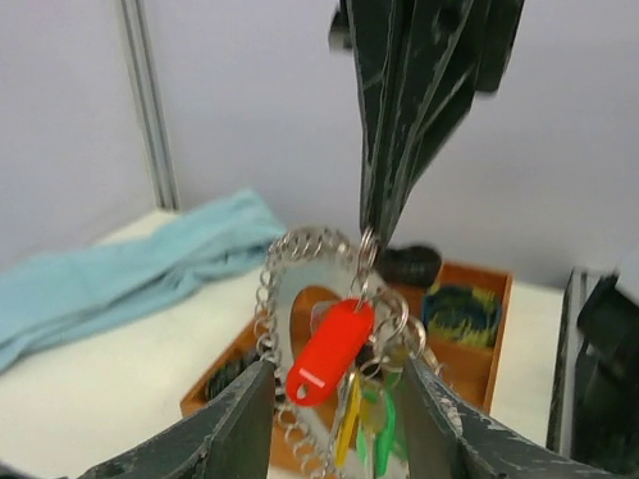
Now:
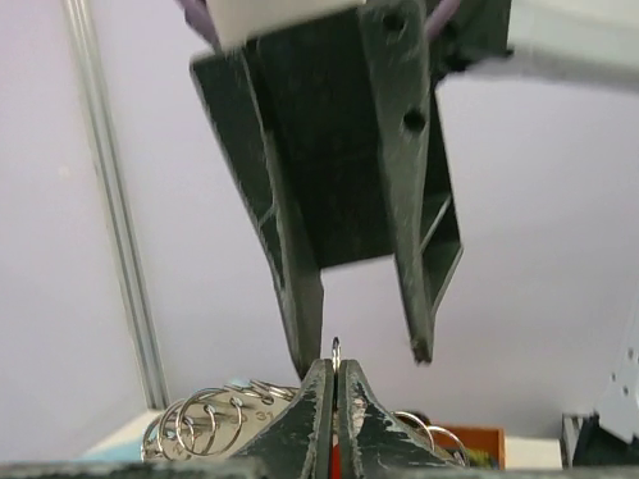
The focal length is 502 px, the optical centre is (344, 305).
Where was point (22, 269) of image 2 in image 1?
[16, 33]
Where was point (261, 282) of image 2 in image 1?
[283, 84]
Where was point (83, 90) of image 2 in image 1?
out of view
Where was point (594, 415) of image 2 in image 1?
[612, 276]
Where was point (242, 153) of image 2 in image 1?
moved
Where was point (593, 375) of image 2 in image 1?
[615, 234]
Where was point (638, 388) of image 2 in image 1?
out of view
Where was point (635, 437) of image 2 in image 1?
out of view
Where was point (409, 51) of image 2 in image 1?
moved
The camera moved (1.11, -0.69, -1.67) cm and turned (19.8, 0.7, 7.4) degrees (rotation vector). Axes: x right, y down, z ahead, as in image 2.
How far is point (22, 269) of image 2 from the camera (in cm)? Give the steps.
Match in image 1: (16, 33)
Lens distortion: small
Corrected for the turn = (16, 33) rotated by (-19.8, -0.7, -7.4) degrees = (22, 266)
Parallax in y = 266 − 269 = -3 px, too small to triangulate
Depth ≈ 72.2 cm
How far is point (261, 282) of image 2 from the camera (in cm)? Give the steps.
Match in image 1: (283, 84)
Lens distortion: small
Corrected for the turn = (283, 84) rotated by (-19.8, -0.7, -7.4) degrees = (267, 279)
Parallax in x = 267 − 261 = 6 px, too small to triangulate
Depth ≈ 83.4 cm
